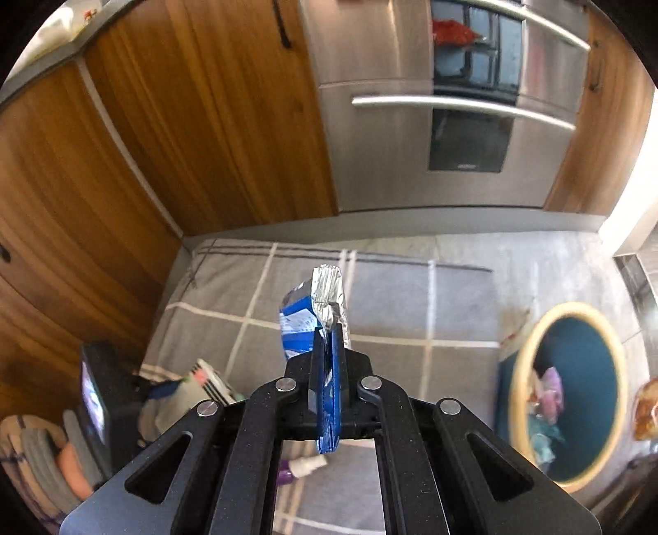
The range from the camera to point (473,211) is 57.4 centimeters.
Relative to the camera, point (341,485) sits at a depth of 20.5 centimeters.
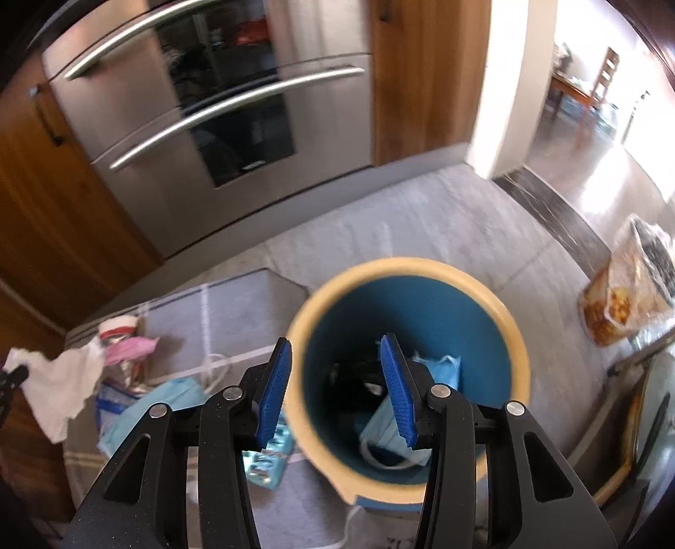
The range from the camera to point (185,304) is 32.5 centimeters.
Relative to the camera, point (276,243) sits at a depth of 67.5 centimeters.
